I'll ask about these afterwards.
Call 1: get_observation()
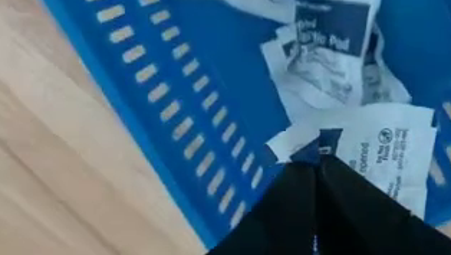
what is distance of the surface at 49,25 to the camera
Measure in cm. 18.7
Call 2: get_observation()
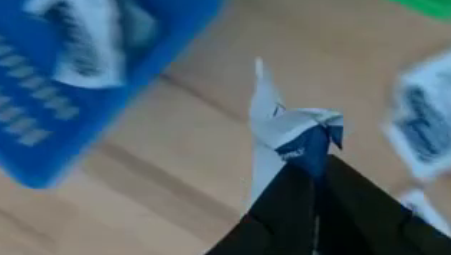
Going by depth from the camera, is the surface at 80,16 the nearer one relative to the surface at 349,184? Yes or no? No
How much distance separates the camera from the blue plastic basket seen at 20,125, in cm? 20.3
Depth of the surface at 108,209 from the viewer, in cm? 26.1
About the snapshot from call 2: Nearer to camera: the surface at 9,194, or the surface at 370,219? surface at 370,219
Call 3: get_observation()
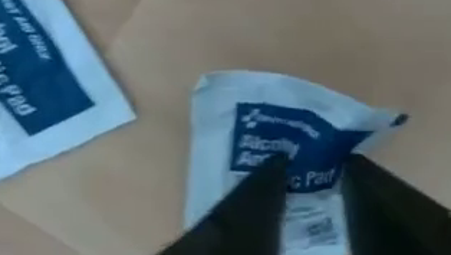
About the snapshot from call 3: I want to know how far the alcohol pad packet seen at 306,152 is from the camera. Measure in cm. 10.5
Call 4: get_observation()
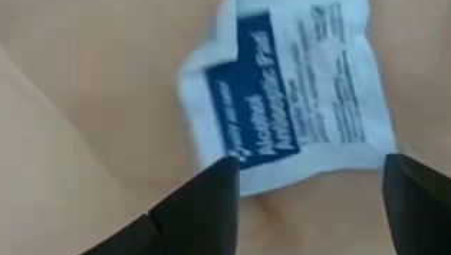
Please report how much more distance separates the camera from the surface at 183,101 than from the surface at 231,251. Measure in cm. 2.3
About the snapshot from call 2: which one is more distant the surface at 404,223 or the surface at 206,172 surface at 206,172
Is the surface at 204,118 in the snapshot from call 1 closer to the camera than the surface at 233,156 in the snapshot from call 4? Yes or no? No
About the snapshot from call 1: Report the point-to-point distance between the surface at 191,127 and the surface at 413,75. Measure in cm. 8.2
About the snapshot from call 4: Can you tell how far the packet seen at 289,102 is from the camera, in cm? 11.5
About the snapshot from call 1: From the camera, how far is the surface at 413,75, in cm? 16.5
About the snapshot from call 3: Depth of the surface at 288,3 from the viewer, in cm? 9.5
